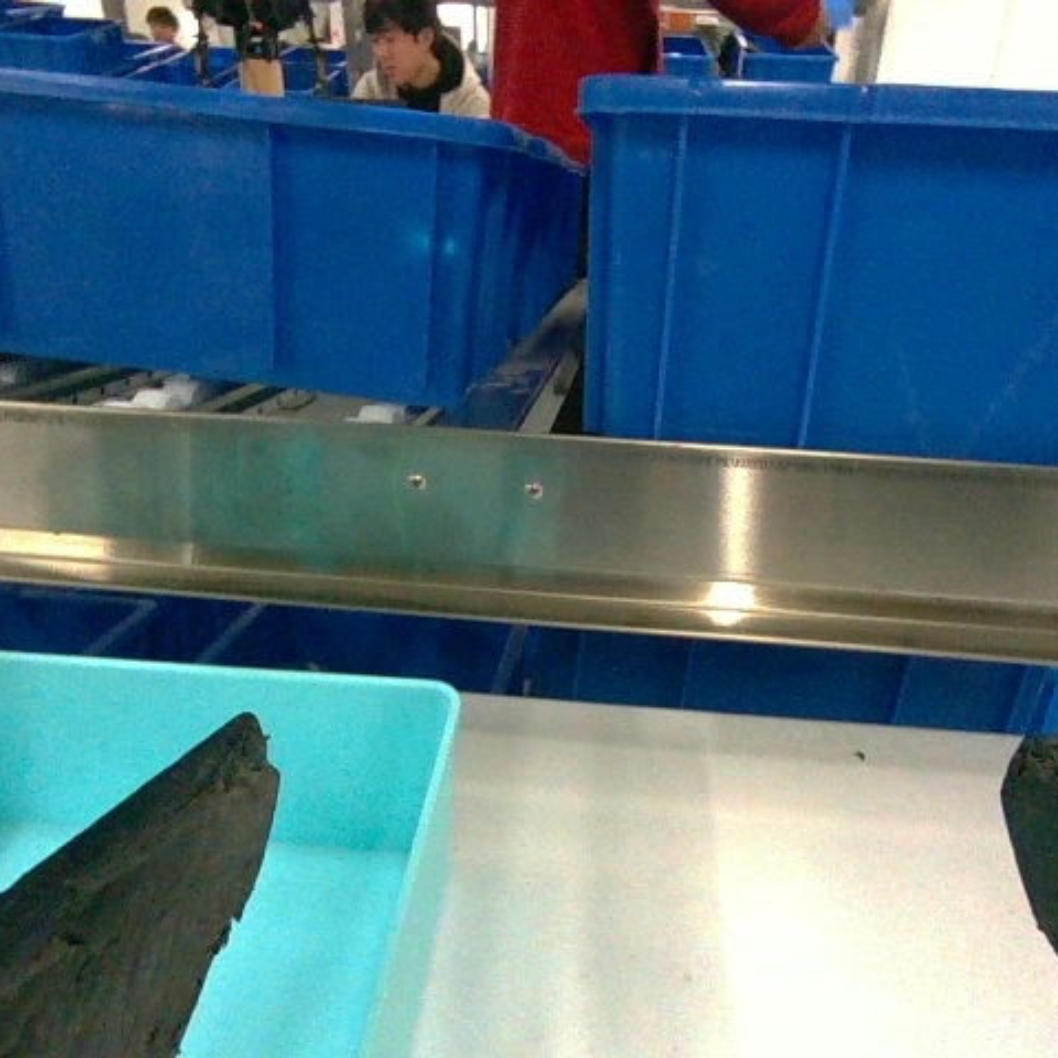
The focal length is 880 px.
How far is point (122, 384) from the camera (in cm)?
62.8
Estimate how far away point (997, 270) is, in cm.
36.6
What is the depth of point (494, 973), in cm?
36.2
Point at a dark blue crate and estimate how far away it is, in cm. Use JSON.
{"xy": [966, 274], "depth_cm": 36.8}
